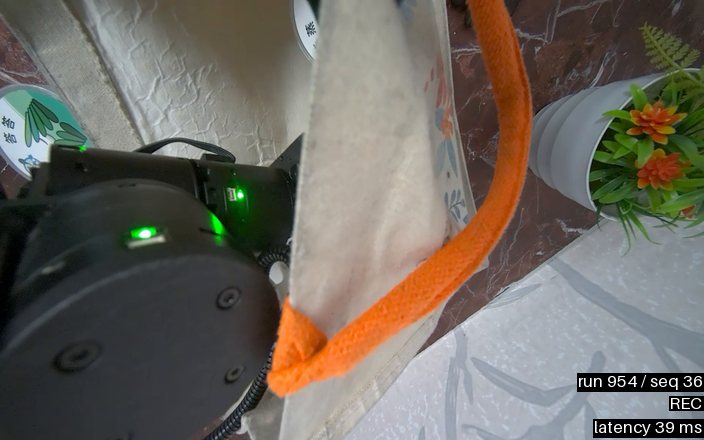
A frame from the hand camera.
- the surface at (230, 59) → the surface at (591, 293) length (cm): 57.3
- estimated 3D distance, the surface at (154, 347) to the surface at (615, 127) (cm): 33.8
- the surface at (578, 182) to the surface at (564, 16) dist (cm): 18.9
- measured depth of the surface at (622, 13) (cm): 28.6
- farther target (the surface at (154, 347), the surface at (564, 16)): surface at (564, 16)
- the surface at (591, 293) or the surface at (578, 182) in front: surface at (578, 182)
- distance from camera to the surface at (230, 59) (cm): 27.1
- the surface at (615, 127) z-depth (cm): 21.7
